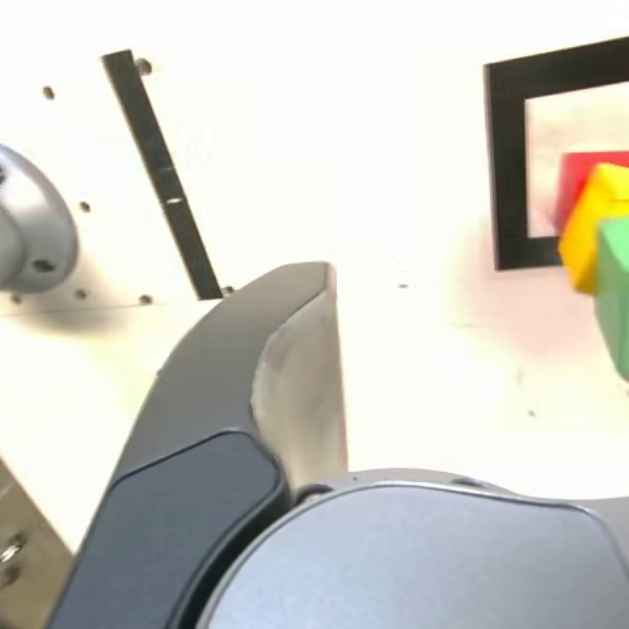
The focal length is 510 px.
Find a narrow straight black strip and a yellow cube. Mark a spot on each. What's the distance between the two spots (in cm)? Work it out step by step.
Narrow straight black strip: at (119, 64), depth ~ 26.8 cm
Yellow cube: at (617, 190), depth ~ 18.0 cm
Difference across the image ~ 23.1 cm
Depth difference = 26.8 - 18.0 = 8.8 cm
Total distance = sqrt(difference across the image**2 + depth difference**2) = sqrt(23.1**2 + 8.8**2) = 24.7 cm
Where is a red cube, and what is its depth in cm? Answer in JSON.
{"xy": [577, 164], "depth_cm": 23.2}
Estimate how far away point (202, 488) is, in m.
0.066
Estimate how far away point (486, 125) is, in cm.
24.6
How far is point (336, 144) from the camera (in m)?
0.267
